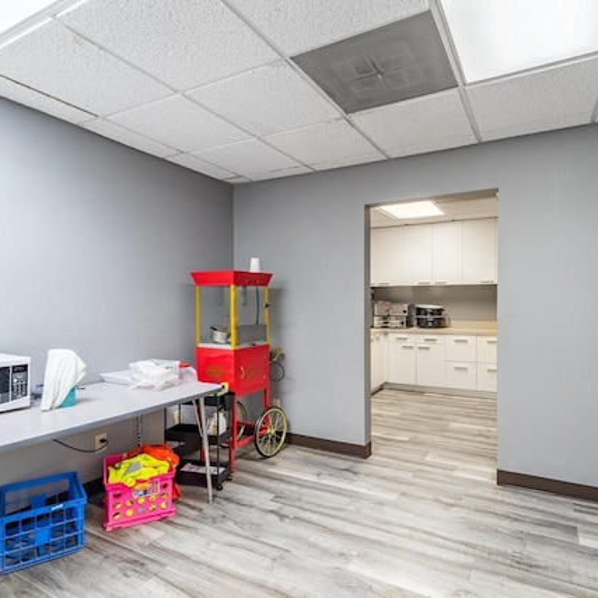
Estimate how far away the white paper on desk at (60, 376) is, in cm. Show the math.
Edges: (67, 348), (58, 408)
Real span ~ 32.4 cm
Apparent span = sqrt((67 - 58)**2 + (408 - 348)**2) = 61 px
Focal length ~ 380 px
Distance from the camera = focal length * real span / apparent span = 380 * 32.4 / 61 = 201.8 cm
